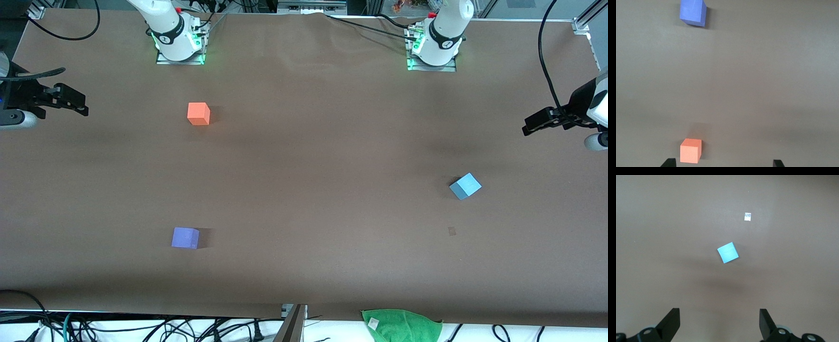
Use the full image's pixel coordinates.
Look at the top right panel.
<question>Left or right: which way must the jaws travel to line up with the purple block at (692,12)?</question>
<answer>left</answer>
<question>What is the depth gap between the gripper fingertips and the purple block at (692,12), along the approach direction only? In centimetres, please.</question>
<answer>33.0 centimetres</answer>
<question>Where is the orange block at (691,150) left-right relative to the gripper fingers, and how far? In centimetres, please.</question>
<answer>left: 14.1 centimetres</answer>
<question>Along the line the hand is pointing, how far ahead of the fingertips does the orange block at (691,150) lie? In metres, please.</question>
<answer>0.382 metres</answer>
